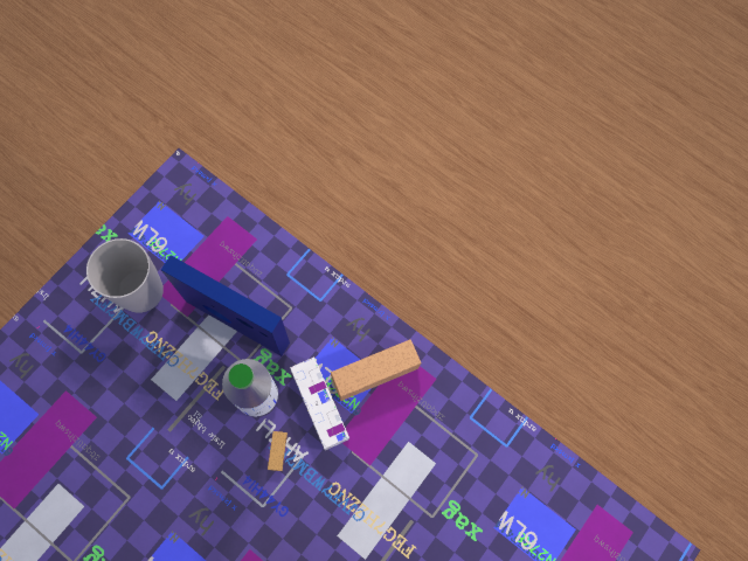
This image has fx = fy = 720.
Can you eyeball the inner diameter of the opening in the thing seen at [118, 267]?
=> ~0.08 m
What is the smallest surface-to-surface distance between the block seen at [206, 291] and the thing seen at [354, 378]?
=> ~0.08 m
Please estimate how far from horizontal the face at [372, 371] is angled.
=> ~0°
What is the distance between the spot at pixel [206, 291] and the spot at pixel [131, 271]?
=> ~0.23 m
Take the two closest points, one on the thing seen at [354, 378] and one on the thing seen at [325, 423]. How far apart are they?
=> ~0.01 m
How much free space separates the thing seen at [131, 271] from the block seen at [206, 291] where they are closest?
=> ~0.03 m
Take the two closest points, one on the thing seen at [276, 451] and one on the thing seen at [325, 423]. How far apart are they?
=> ~0.04 m
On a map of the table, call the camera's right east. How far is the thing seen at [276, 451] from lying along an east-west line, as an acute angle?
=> ~84°
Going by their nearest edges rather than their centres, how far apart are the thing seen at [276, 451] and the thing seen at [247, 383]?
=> ~0.03 m
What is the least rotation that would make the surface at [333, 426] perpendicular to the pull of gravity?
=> ~0°
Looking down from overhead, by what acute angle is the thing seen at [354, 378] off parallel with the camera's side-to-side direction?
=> ~23°
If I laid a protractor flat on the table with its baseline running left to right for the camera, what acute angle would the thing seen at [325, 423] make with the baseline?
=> ~66°
